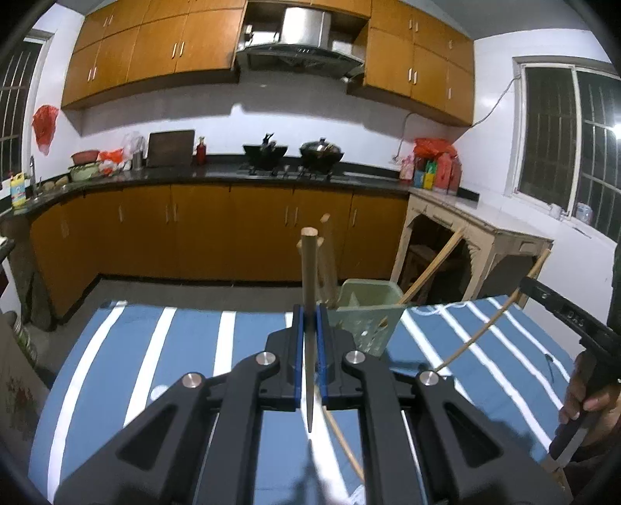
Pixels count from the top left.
> How much greater is the camera distance to the spot at (x=338, y=223) than to the spot at (x=224, y=349) (m)? Digits only.
1.16
> the depth at the spot at (x=118, y=202) (m)? Digits only.
1.17
> Can you tell how far the spot at (x=335, y=167) is from the camera (m)? Digits only.
1.91
> What's the distance from my viewpoint to the spot at (x=206, y=338) (m)? Digits only.
0.39
> I'd like to know the distance between the spot at (x=118, y=202) and the spot at (x=224, y=349). (in m) Digits only.
1.45
> Range to the spot at (x=118, y=278) (m)? Digits only.
1.44
> Give me the range from the camera to the spot at (x=330, y=116). (in m) Digits only.
1.73
